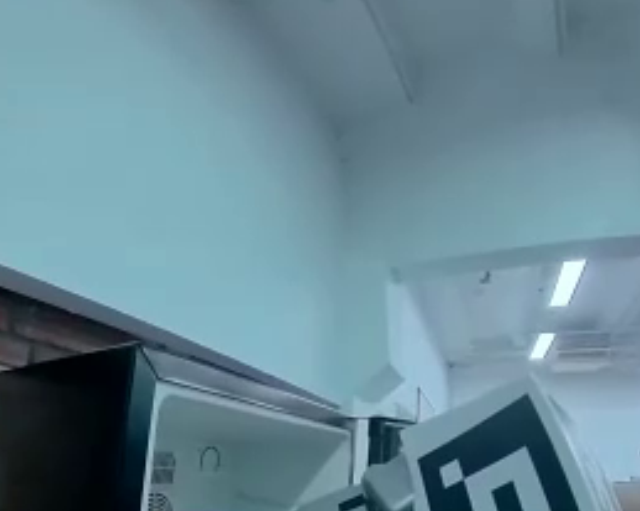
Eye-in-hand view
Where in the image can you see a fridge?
(53, 480)
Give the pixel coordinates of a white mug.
No white mug in this image
